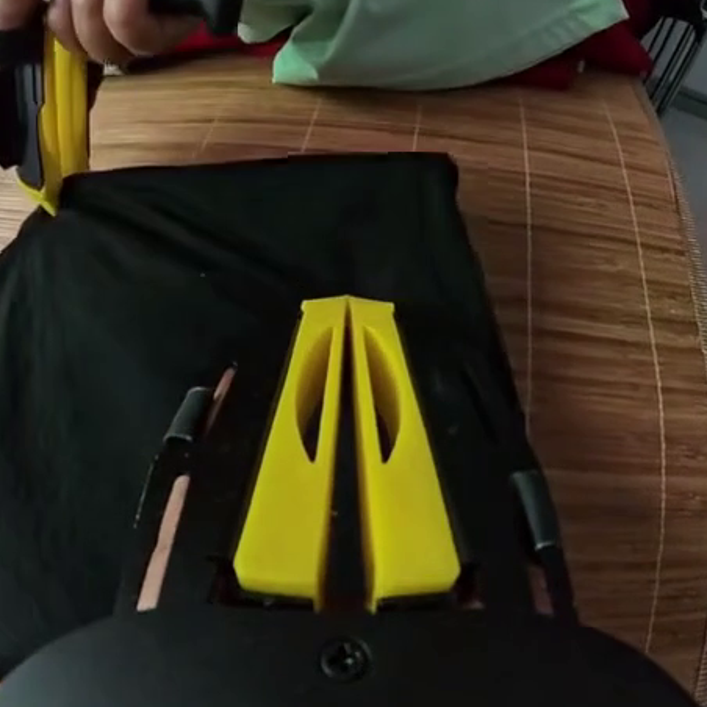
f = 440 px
- pixel column 357, row 7 depth from viewpoint: 202 millimeters
- pixel column 152, row 252 depth (from camera): 191 millimeters
- pixel column 16, row 260 camera depth: 189 millimeters
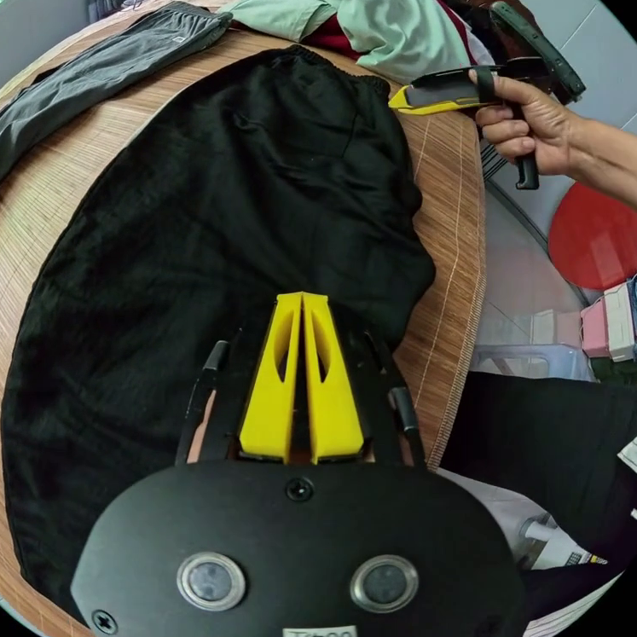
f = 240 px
- pixel column 165, row 454 depth from viewpoint: 136 millimeters
- pixel column 380, row 302 depth (from camera): 174 millimeters
- pixel column 325, row 112 camera depth: 216 millimeters
